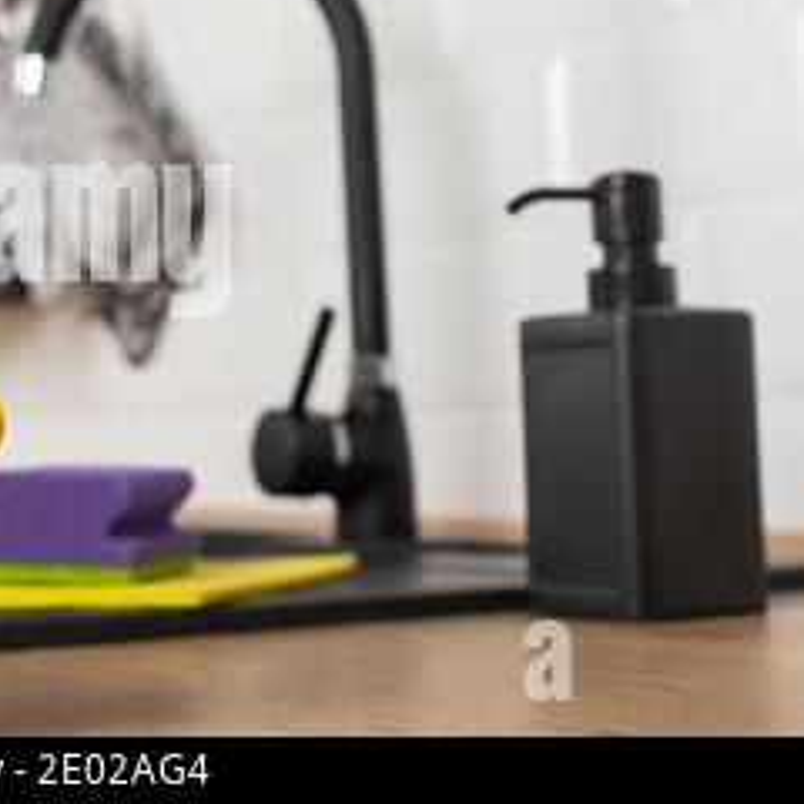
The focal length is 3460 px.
Question: To grasp the black soap dispenser, what opening width is needed?
Answer: around 0.1 m

Question: If you stretched a string from the black soap dispenser located at (641, 433) straight to the purple sponge located at (82, 517), how long would it be?
Answer: around 0.2 m

Question: Let me check the distance from the black kitchen faucet located at (376, 403) to the soap dispenser pump nozzle located at (621, 239).
Answer: around 0.3 m

Question: So how long's the black soap dispenser?
Answer: around 0.2 m

Question: Which sits further from the lens, the soap dispenser pump nozzle or the black kitchen faucet?
Answer: the black kitchen faucet

